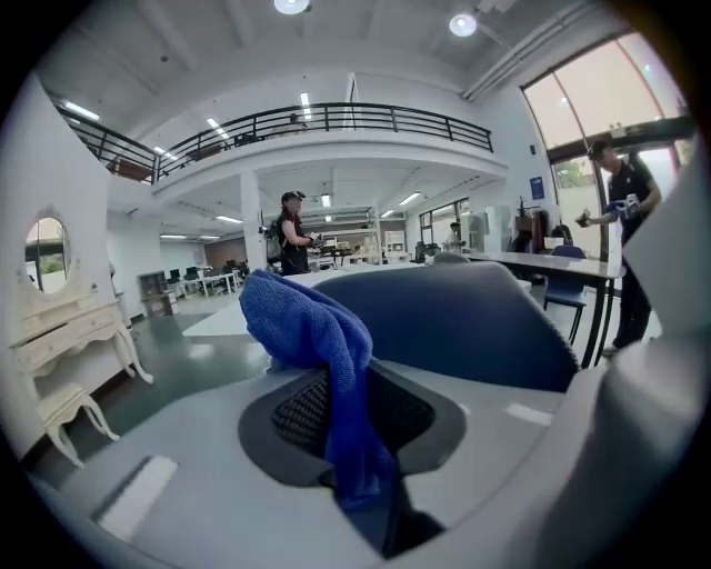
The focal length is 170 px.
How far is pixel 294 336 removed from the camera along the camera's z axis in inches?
3.19

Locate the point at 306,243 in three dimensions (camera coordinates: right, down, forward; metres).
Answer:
(-0.441, -0.387, 1.571)

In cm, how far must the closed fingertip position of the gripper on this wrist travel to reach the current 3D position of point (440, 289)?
10.0

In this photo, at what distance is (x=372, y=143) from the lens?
230.3 cm

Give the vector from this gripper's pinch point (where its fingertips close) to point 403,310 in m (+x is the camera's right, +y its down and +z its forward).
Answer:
(0.038, -0.030, 0.033)

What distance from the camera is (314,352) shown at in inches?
3.33

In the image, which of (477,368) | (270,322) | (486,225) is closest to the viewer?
(270,322)

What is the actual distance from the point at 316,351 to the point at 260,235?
2.90 m

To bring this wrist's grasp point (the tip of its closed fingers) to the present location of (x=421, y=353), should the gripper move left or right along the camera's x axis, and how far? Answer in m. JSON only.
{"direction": "right", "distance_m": 0.051}

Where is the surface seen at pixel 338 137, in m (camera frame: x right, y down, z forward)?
(-0.212, -2.330, 2.164)

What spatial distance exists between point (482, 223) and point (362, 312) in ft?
16.07

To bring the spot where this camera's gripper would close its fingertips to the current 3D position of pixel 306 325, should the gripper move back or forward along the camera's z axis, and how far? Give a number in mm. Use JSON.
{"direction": "back", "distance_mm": 28}

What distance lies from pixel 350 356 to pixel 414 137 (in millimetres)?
3587

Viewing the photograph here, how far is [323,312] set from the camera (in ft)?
0.28

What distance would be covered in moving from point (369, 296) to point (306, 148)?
3.10 metres

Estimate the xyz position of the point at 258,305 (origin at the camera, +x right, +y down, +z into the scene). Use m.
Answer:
(-0.049, 0.011, 0.081)

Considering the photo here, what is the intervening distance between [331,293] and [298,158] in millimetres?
3016

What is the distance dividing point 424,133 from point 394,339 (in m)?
4.18

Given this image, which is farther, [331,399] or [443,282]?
[443,282]

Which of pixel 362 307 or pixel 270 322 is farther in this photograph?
pixel 362 307

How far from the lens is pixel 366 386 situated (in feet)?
0.29

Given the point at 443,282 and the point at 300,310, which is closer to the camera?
the point at 300,310

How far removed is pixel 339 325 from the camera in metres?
0.09

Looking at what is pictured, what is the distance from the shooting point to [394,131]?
2.46m

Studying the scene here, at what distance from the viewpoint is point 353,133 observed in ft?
7.14

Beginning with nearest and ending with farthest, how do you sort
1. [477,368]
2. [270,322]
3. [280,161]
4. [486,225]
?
1. [270,322]
2. [477,368]
3. [280,161]
4. [486,225]

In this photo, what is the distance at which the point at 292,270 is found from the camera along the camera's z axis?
157.2cm
